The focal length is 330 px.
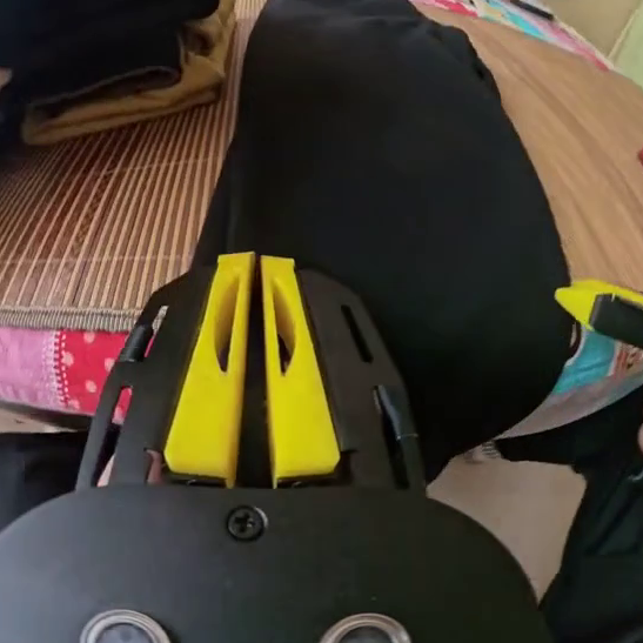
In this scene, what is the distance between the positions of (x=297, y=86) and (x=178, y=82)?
12.2 cm

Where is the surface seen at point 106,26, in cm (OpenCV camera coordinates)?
(-16.1, -22.8, 15.2)

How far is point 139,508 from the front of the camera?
4.8 centimetres

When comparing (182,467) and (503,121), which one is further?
(503,121)

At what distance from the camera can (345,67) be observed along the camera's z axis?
0.305 m

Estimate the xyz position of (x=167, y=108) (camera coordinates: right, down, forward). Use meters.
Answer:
(-0.152, -0.214, 0.265)

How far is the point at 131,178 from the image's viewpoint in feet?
0.763

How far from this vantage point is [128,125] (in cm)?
26.7

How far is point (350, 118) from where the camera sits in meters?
0.265

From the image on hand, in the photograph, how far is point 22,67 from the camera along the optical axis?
0.444 ft

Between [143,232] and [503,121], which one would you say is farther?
[503,121]

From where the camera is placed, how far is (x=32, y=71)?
0.146 metres

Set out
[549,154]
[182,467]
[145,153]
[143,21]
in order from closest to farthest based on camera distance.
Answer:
[182,467] < [143,21] < [145,153] < [549,154]

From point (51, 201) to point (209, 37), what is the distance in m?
0.247

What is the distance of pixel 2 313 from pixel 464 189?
1.204ft

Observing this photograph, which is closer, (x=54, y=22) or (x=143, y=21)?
(x=54, y=22)

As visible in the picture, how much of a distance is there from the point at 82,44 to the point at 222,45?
20.2 centimetres

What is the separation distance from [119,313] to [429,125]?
0.312 meters

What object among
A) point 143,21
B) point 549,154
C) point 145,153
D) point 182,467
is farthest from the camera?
point 549,154

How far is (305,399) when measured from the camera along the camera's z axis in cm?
7.9

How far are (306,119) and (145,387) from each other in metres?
0.271

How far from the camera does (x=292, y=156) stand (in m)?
0.238

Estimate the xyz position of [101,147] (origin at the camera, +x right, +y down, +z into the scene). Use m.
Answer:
(-0.215, -0.169, 0.249)
